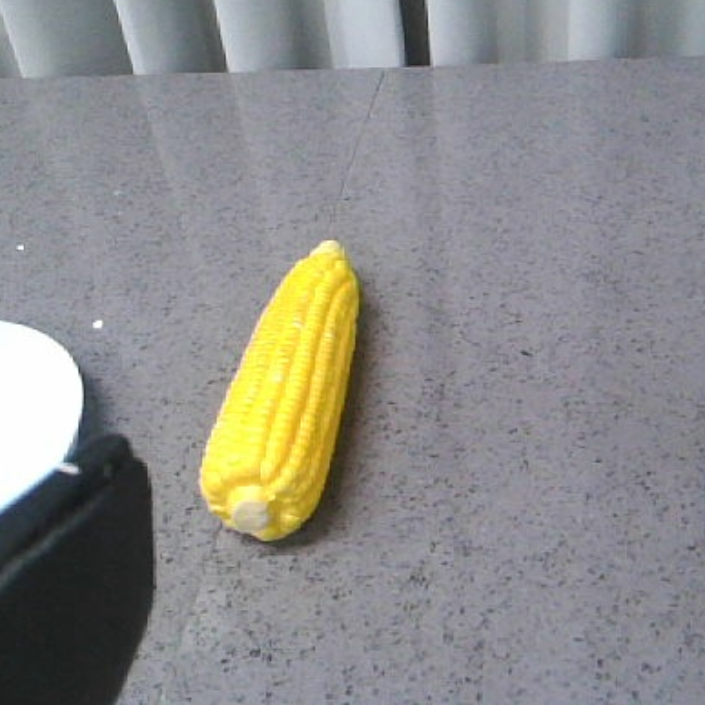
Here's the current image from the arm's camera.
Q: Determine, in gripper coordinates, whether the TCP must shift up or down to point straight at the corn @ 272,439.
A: down
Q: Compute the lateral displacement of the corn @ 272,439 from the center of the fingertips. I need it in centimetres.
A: 6.1 centimetres left
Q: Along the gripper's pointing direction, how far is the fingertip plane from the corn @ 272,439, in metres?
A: 0.198 metres
